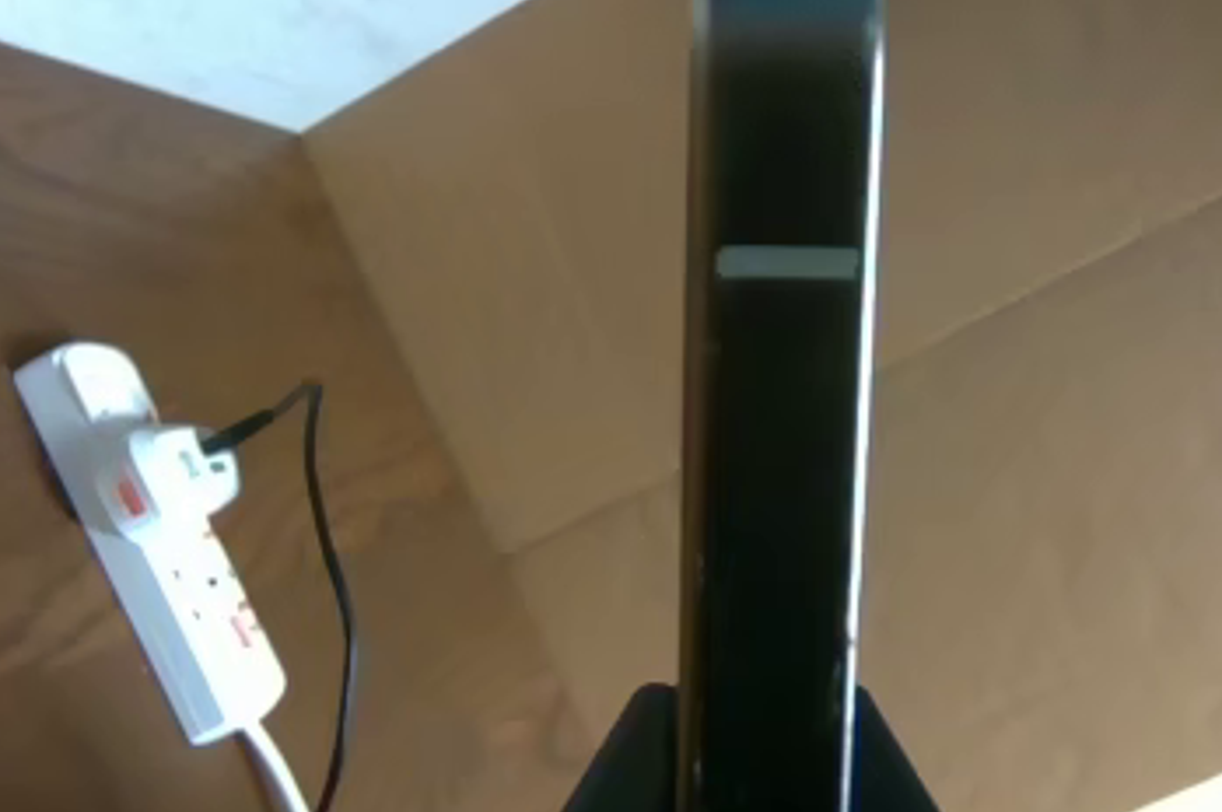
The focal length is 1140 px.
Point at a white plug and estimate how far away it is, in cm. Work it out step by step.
Pixel: (145, 481)
Edges: (87, 346), (264, 711)
Apparent size = √((264 − 87)² + (711 − 346)²) = 406 px
Actual size ≈ 20.7 cm
Distance from the camera = focal length × actual size / apparent size = 1140 × 20.7 / 406 = 58.1 cm
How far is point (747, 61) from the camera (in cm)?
6.2
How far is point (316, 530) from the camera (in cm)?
75.5
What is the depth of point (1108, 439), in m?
0.920
